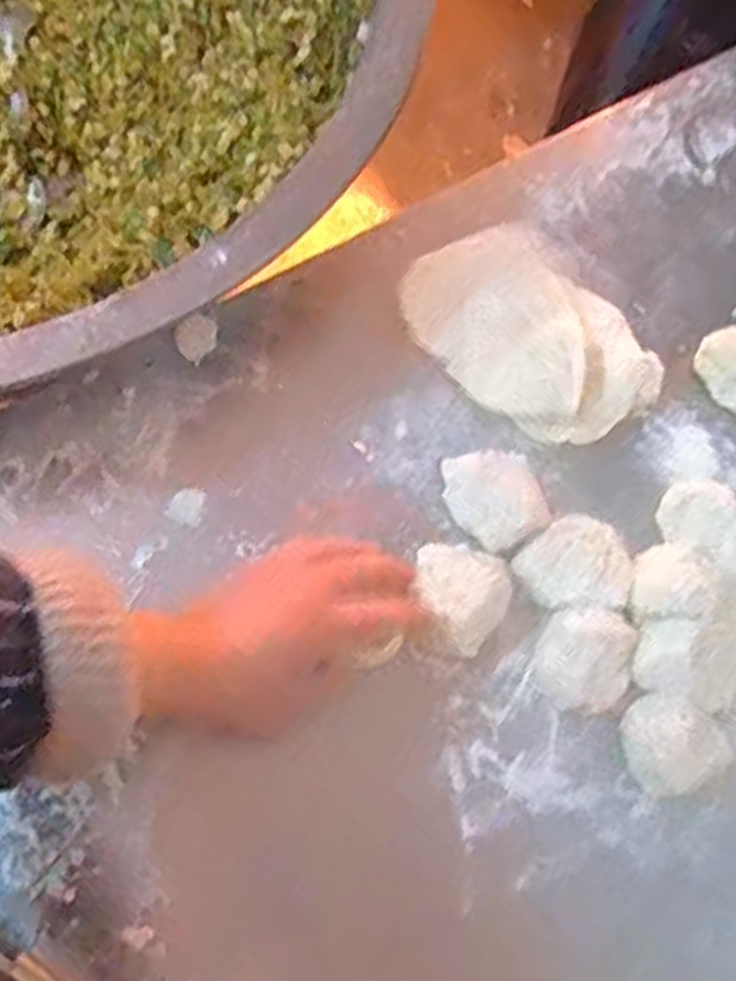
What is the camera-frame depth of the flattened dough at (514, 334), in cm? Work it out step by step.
Edge pixels: (421, 255), (614, 428)
Actual size across the line of sight ≈ 16.7 cm
Size in the image = √((614 - 421)² + (428 - 255)²) = 259 px
Focal length ≈ 900 px
Depth = focal length · actual size / size in the image = 900 · 16.7 / 259 = 58.0 cm
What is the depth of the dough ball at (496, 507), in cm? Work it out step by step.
Edge pixels: (462, 454), (521, 543)
Actual size across the line of sight ≈ 6.3 cm
Size in the image = √((521 - 462)² + (543 - 454)²) = 107 px
Depth = focal length · actual size / size in the image = 900 · 6.3 / 107 = 53.0 cm
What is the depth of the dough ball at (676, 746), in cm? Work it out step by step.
Edge pixels: (621, 747), (732, 747)
Actual size across the line of sight ≈ 6.0 cm
Size in the image = 732 - 621 = 111 px
Depth = focal length · actual size / size in the image = 900 · 6.0 / 111 = 48.6 cm
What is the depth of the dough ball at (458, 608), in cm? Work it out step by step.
Edge pixels: (464, 545), (464, 659)
Actual size across the line of sight ≈ 6.5 cm
Size in the image = 659 - 545 = 114 px
Depth = focal length · actual size / size in the image = 900 · 6.5 / 114 = 51.3 cm
